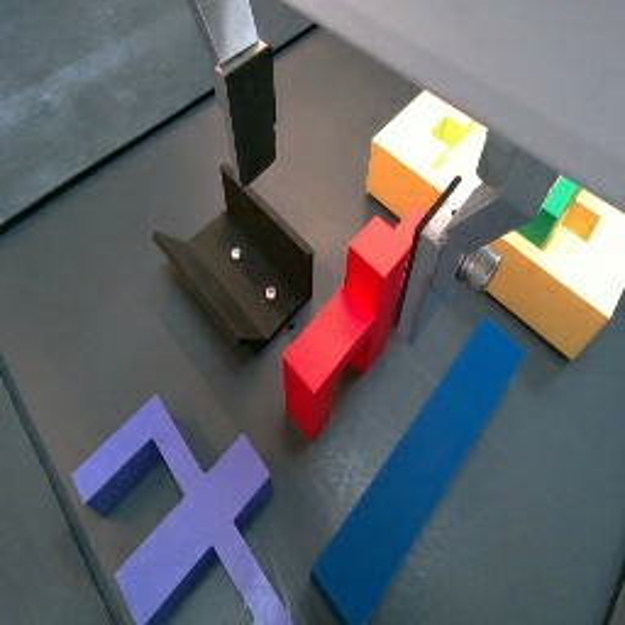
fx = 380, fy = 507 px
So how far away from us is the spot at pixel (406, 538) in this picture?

23.4 centimetres

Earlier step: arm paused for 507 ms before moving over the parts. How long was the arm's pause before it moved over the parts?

The arm paused for 507 ms.

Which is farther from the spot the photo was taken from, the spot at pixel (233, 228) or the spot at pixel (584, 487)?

the spot at pixel (233, 228)

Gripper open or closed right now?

Open, fingers spread apart.

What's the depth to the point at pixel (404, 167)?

36.1 centimetres

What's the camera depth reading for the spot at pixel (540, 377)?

32.3 centimetres

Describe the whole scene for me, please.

The camera looks down at a dark grey surface with a black angled bracket fixed by two screws near the middle. A red notched block stands next to the right gripper finger, with a flat blue bar and a branching purple piece closer to the camera. Behind the right finger is a pale yellow block with cutouts and a green piece at it.

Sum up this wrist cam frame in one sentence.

A two-finger gripper hovers over a dark work surface with coloured blocks, a black bracket and a yellow block with cutouts on it.

